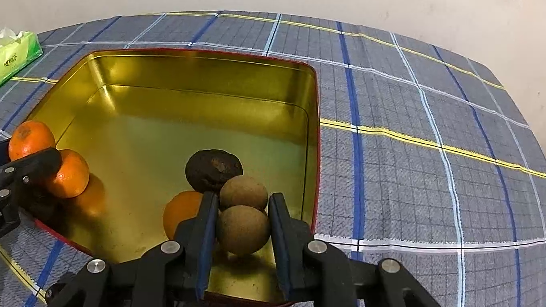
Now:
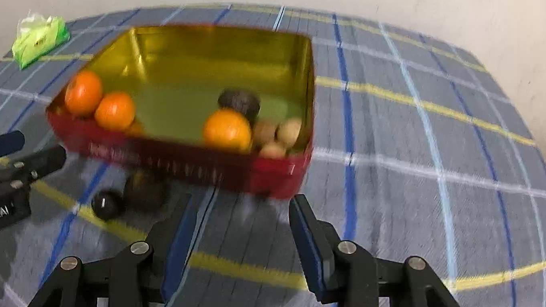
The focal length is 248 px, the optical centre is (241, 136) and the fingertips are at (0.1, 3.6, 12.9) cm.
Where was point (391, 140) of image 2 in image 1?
[410, 207]
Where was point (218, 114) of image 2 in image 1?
[181, 199]
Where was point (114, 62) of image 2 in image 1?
[76, 91]
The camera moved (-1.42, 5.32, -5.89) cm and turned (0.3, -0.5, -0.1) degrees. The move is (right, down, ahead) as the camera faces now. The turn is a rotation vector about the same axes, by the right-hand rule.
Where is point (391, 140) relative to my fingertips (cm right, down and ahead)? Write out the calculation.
In image 1: (410, 207)
Lens distortion: too large to triangulate
Depth ≈ 21.4 cm
Right of the camera ≈ 14.9 cm
Down from the camera ≈ 0.4 cm
Offset = (right, down, depth) - fingertips = (14.9, 0.4, 21.4) - (0.1, 3.6, 12.9) = (14.8, -3.2, 8.5) cm
Is that point where the fingertips would close? no
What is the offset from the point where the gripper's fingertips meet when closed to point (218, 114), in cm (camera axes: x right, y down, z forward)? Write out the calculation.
In image 1: (181, 199)
Lens distortion: small
With the camera's turn undone = (181, 199) rotated by (-0.3, 0.5, 0.1) degrees = (183, 200)
Disparity in y = 200 - 114 = 86 px
Pixels from centre = 200 - 136 = 64 px
Depth = (focal length * move down - pixels from centre * move ahead) / disparity = (248 * 5.32 - 64 * (-5.89)) / 86 = (1319.36 - (-376.96)) / 86 = 1696.32 / 86 = 19.7 cm
Right of the camera = (x - centre x) * depth / focal length = (218 - 241) * 19.7 / 248 = -1.8 cm
Down from the camera = (y - centre y) * depth / focal length = (114 - 136) * 19.7 / 248 = -1.7 cm
Offset = (right, down, depth) - fingertips = (-1.8, -1.7, 19.7) - (0.1, 3.6, 12.9) = (-1.9, -5.3, 6.8) cm
Is that point where the fingertips would close? no
